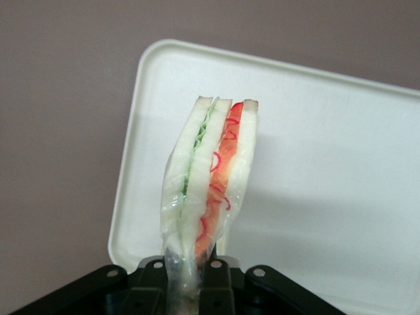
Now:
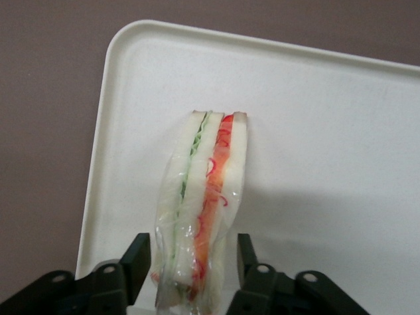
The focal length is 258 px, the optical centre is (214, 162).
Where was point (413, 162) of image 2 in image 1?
[369, 154]
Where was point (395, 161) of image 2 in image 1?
[356, 153]
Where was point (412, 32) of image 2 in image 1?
[370, 57]
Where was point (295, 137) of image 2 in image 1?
[281, 133]
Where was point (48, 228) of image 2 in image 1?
[86, 199]
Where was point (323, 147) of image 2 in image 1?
[302, 141]
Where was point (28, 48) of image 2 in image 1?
[76, 57]
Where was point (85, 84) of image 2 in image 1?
[119, 86]
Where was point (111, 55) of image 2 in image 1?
[142, 66]
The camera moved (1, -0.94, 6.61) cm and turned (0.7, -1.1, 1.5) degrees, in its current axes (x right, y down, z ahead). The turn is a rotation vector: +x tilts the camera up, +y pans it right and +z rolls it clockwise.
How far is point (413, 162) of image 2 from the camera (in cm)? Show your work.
Same point in image 1: (369, 154)
Lens distortion: small
With the camera's turn undone = (369, 154) rotated by (-0.7, 1.1, -1.5) degrees = (376, 153)
Parallax in x = 376 - 413 = -37 px
Pixels from centre = 376 - 214 = 162 px
Depth = (focal length × move right - pixels from centre × move ahead) / parallax = (258 × 1 - 162 × 6.61) / (-37) = (258 - 1070.82) / (-37) = -812.82 / (-37) = 22.0 cm
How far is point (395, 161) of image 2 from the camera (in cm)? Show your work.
Same point in image 1: (356, 153)
Lens distortion: small
With the camera's turn undone = (356, 153) rotated by (-0.7, 1.1, -1.5) degrees = (362, 152)
Parallax in x = 362 - 395 = -33 px
Pixels from centre = 362 - 214 = 148 px
Depth = (focal length × move right - pixels from centre × move ahead) / parallax = (258 × 1 - 148 × 6.61) / (-33) = (258 - 978.28) / (-33) = -720.28 / (-33) = 21.8 cm
